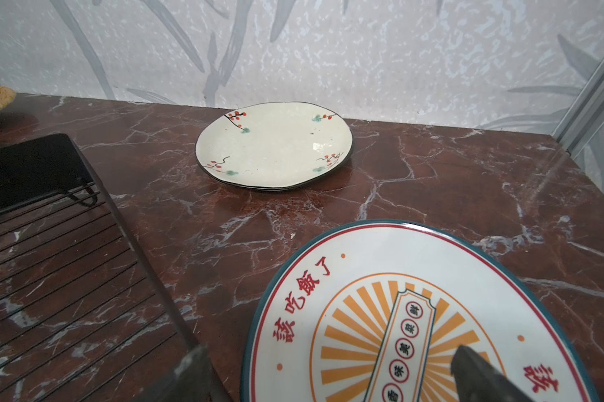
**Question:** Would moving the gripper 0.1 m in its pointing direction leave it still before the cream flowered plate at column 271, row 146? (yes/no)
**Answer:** yes

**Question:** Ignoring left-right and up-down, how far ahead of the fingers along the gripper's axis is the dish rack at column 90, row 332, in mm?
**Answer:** 59

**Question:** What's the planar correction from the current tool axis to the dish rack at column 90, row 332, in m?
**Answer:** left 0.174 and down 0.060

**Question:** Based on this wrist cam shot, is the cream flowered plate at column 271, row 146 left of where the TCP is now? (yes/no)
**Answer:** yes

